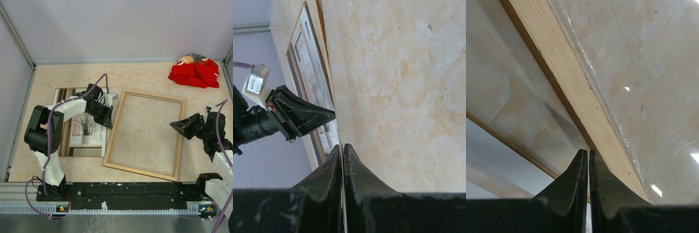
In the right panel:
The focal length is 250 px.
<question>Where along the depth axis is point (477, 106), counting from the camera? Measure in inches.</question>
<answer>5.0 inches</answer>
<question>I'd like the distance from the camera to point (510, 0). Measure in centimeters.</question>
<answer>11.1 centimeters</answer>
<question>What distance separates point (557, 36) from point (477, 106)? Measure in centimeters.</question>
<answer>5.4 centimeters</answer>
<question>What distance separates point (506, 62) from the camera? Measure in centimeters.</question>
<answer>12.8 centimeters</answer>
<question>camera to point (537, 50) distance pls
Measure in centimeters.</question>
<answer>12.1 centimeters</answer>
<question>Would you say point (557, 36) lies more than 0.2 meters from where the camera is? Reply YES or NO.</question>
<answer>NO</answer>
